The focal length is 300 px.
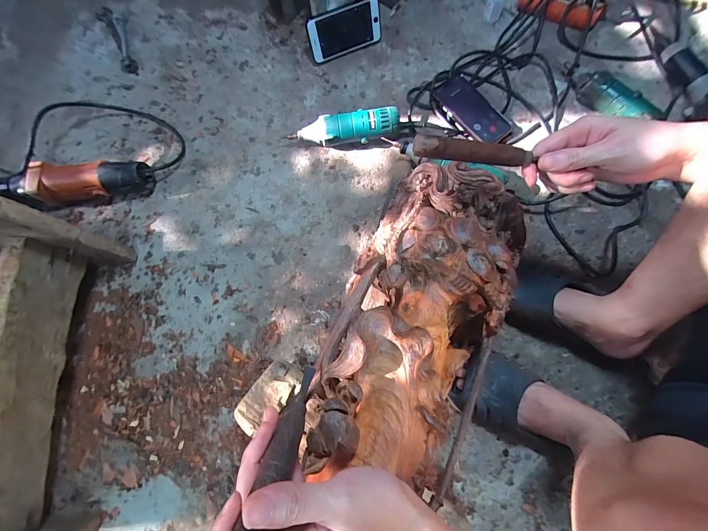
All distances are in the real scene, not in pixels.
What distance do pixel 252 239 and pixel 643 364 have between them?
0.697 meters

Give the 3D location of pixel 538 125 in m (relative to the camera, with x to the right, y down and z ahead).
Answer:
(0.370, -0.281, 0.610)

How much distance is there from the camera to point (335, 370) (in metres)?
0.284

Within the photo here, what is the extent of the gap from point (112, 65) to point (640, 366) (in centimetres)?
119.5

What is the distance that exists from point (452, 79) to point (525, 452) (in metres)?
0.683

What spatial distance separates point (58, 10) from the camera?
73.6 cm

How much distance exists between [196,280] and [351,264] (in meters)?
0.280

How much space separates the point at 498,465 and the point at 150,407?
1.804 ft

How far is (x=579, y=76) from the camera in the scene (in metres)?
0.605

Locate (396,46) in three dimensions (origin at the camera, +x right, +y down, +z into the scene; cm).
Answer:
(9.5, -48.5, 67.0)

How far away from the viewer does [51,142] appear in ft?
2.093

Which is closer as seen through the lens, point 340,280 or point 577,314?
point 577,314

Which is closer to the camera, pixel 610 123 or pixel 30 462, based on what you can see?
pixel 610 123

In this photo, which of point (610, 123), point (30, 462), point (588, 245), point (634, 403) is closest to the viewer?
point (610, 123)

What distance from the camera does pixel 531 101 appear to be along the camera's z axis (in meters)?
0.627

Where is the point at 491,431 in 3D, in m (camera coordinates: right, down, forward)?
(0.213, 0.257, 0.470)

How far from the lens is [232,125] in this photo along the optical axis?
63.2cm

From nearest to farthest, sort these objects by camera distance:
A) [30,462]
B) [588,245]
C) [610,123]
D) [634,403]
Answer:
1. [610,123]
2. [30,462]
3. [634,403]
4. [588,245]

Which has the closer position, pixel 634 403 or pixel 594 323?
pixel 594 323

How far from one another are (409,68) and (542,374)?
650 mm

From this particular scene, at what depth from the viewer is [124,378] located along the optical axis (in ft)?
1.654

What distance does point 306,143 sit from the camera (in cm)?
60.3

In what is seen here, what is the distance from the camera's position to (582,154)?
0.959 ft
